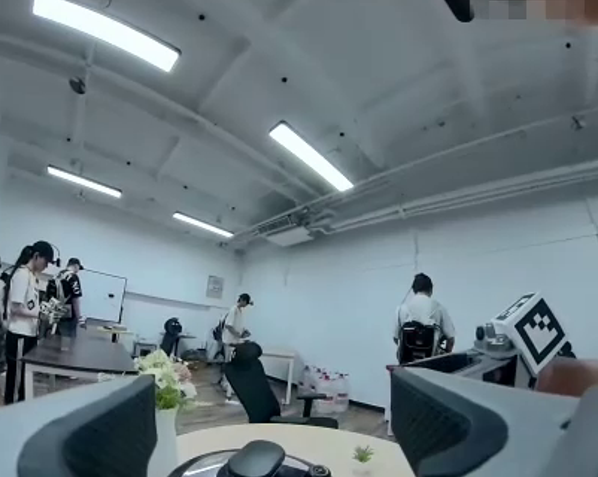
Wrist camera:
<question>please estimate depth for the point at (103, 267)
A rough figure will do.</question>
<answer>Close to 353 cm.</answer>
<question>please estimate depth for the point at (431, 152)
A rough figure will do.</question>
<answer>Close to 324 cm.</answer>
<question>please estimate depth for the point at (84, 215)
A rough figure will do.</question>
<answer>Close to 343 cm.</answer>
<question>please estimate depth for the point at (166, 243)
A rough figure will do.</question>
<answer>Close to 471 cm.</answer>
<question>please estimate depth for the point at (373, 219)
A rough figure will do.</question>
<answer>Close to 339 cm.</answer>
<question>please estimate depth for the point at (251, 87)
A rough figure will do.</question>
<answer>Close to 244 cm.</answer>
